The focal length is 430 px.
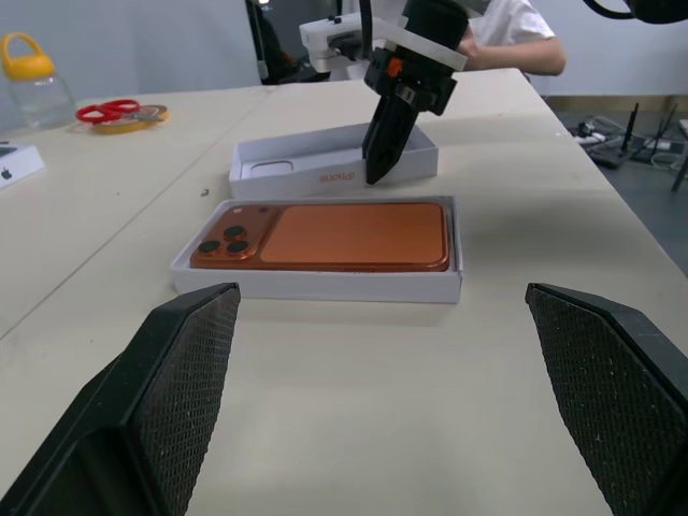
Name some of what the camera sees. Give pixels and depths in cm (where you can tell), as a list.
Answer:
- box tray [323, 286]: 25.5 cm
- lid [323, 160]

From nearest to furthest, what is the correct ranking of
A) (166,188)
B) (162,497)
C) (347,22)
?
(162,497)
(347,22)
(166,188)

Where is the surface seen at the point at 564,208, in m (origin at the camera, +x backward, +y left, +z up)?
(-0.326, -0.171, 0.040)

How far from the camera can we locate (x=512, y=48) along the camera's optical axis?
1047mm

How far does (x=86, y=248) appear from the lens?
0.339 m

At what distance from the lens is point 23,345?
0.251 m

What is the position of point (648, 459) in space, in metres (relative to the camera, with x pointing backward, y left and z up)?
(-0.063, -0.046, -0.030)

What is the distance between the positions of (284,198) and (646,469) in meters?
0.338

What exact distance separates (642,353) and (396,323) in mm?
175

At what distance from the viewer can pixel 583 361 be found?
8.1cm

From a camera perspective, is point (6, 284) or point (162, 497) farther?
point (6, 284)

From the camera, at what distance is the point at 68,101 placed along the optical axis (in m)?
0.670

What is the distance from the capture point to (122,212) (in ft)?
1.268

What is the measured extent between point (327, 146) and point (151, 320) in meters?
0.395

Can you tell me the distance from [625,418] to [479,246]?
0.231 m

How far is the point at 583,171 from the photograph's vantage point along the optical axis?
374 millimetres

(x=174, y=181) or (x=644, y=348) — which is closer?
(x=644, y=348)

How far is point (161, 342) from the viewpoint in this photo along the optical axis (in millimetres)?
67
